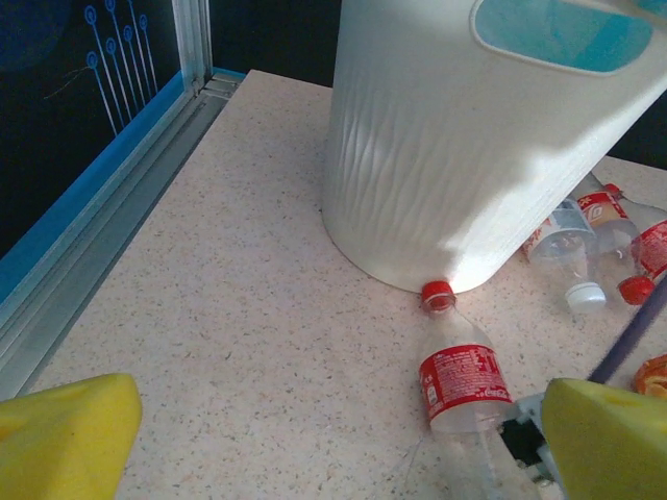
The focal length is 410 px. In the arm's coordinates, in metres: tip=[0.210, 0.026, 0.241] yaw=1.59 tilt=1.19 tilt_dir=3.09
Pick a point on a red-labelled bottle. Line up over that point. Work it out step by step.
Red-labelled bottle: pixel (459, 380)
Going straight down, the gripper lands: below the picture
Error right in the picture ~ 0.121 m
Error up in the picture ~ 0.087 m
Picture right, in the arm's axes = (cos(yaw), sin(yaw)) = (cos(1.59), sin(1.59)) = (-0.019, 1.000)
Picture up, in the arm's axes = (-sin(yaw), cos(yaw)) = (-1.000, -0.019)
Move = error right * picture right + error up * picture up = 0.121 * (-0.019, 1.000) + 0.087 * (-1.000, -0.019) = (-0.089, 0.119) m
Goal = tip + move = (0.210, 0.026) + (-0.089, 0.119) = (0.121, 0.145) m
Length of the move = sqrt((-0.089)**2 + 0.119**2) = 0.149 m
Lined up before the move (within 0.02 m)? 0.149 >= 0.02, so no
